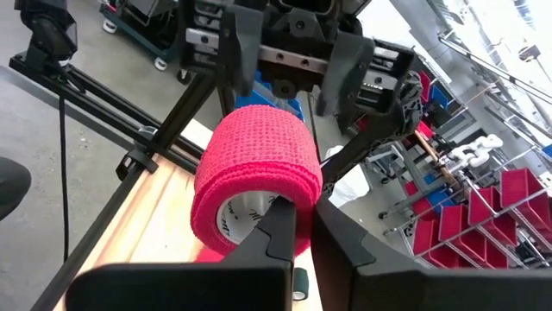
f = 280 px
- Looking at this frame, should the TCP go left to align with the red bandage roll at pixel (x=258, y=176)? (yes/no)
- yes
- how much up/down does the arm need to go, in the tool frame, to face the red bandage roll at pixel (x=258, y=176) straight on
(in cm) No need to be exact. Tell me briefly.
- It's 2 cm up.
